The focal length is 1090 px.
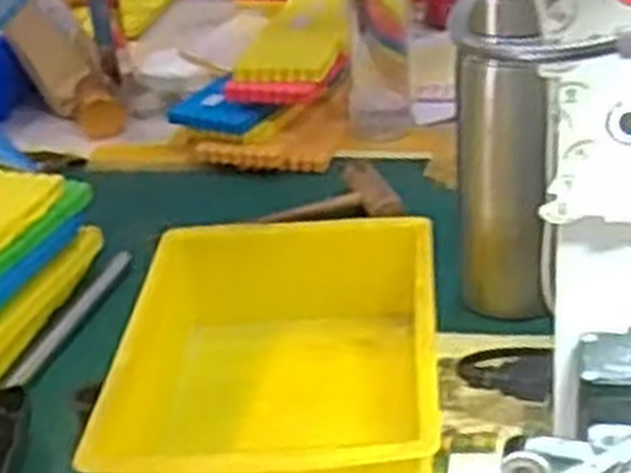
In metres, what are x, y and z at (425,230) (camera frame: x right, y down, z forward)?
(0.069, -0.003, 0.690)

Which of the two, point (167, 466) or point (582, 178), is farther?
point (167, 466)

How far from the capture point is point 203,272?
722 mm

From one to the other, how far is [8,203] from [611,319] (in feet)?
1.376

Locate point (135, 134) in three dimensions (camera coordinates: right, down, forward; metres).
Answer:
(-0.167, -0.095, 1.034)

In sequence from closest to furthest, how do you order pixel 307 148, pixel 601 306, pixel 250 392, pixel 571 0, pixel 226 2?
1. pixel 571 0
2. pixel 601 306
3. pixel 250 392
4. pixel 307 148
5. pixel 226 2

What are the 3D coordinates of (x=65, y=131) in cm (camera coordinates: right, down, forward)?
(-24.0, -10.1, 107.6)

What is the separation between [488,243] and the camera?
727mm

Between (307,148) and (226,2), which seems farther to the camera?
(226,2)

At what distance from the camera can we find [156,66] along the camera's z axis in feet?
3.837

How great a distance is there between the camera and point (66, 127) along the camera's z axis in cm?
108.2

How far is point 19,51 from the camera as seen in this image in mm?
1084

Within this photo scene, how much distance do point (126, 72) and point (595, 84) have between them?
2.494 feet

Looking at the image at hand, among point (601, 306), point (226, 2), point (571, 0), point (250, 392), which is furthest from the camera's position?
point (226, 2)

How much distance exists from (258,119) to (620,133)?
1.856ft

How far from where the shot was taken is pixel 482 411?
25.40 inches

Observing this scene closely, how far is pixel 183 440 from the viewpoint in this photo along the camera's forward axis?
26.28 inches

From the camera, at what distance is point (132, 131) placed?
1.035m

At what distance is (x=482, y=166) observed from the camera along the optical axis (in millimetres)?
697

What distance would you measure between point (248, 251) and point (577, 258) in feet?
0.843

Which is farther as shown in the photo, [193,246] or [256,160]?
[256,160]

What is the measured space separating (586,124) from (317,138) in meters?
0.529

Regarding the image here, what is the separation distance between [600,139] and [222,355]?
13.48 inches
